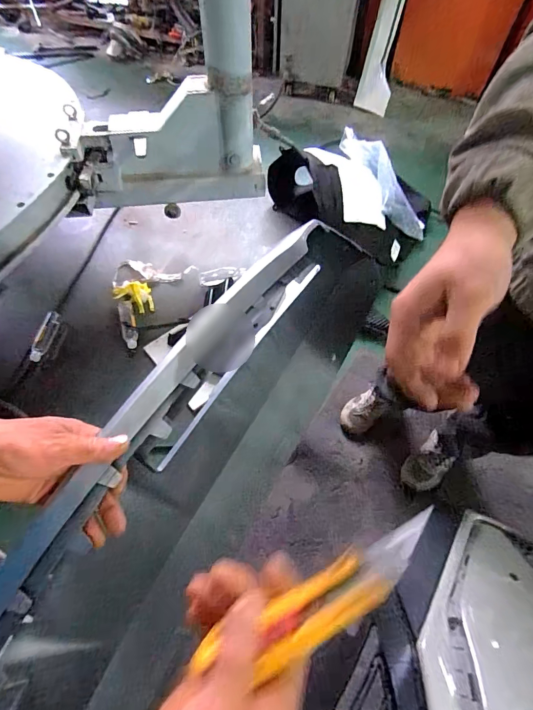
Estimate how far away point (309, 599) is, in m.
0.22
